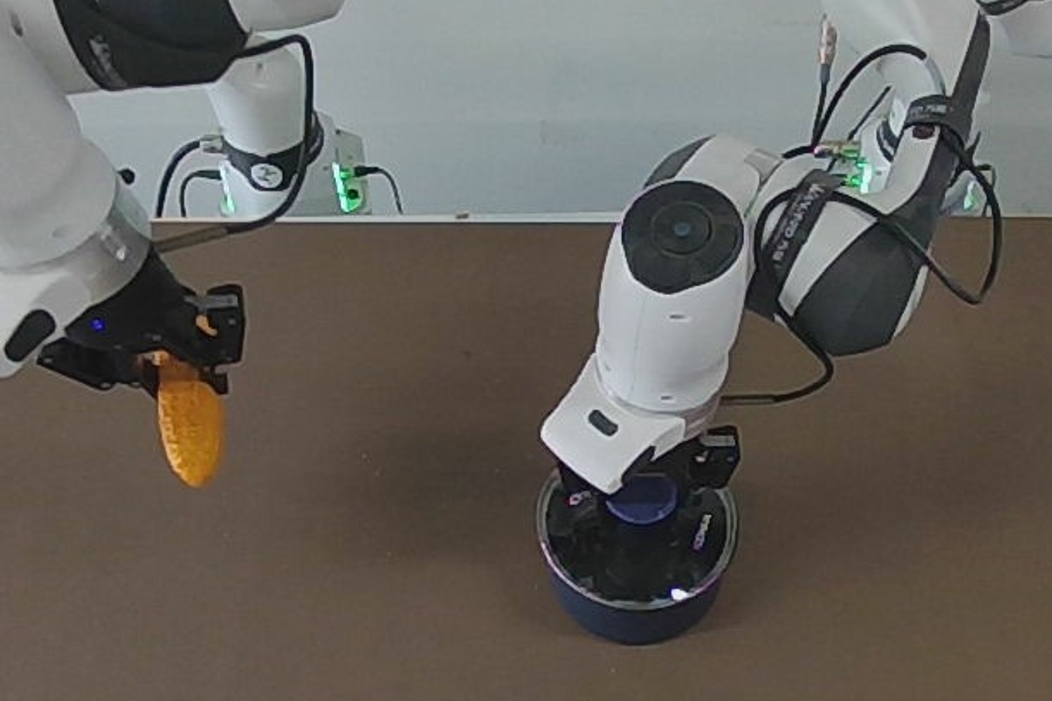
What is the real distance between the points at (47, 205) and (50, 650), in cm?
53.7
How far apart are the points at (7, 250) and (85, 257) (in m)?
0.036
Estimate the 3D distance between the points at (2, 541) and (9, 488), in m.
0.061
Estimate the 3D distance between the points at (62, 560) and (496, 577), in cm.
39.8
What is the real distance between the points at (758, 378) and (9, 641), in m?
0.747
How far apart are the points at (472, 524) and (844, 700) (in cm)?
37.3
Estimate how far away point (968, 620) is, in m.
0.953
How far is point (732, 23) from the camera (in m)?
1.758
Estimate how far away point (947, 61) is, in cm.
68.2
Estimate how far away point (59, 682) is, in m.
0.902
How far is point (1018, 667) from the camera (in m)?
0.926
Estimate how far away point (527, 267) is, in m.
1.200
